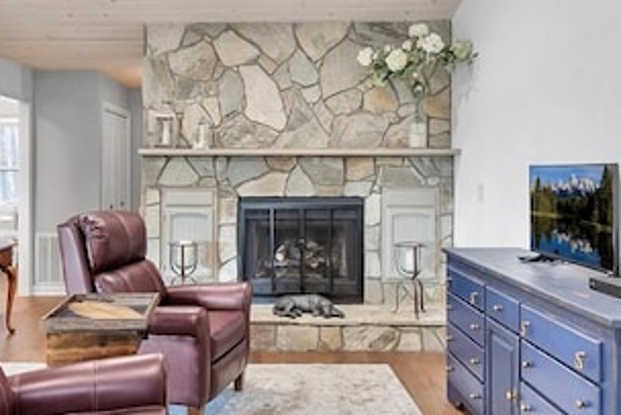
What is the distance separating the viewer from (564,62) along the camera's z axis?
10.9 ft

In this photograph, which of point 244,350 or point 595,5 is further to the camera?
point 244,350

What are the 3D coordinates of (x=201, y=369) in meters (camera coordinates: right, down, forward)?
(-0.51, 0.74, 3.03)

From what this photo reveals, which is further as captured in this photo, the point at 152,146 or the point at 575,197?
the point at 152,146

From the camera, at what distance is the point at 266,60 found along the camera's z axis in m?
5.13

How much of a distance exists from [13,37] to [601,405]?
4.96m

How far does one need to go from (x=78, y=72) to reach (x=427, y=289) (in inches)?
154

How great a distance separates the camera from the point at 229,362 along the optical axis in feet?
11.1

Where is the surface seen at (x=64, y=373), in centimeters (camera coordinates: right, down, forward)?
(-82, 55, 211)

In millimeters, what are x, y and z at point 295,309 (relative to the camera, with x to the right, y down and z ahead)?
(-126, 726, 4734)

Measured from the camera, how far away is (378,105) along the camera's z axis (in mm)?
5218

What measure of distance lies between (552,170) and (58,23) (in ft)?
12.6

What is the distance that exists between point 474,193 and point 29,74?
4326 millimetres

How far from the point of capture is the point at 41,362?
415cm

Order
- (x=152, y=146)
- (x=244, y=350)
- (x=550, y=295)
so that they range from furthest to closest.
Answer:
(x=152, y=146)
(x=244, y=350)
(x=550, y=295)

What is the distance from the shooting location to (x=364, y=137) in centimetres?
523

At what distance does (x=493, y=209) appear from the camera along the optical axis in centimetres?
439

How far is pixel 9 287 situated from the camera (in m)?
4.87

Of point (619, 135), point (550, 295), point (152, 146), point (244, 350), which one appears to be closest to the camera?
point (550, 295)

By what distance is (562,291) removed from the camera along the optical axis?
2.41m

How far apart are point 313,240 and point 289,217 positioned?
263 millimetres

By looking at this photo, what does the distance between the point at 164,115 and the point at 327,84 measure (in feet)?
4.29

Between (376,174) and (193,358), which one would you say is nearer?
(193,358)
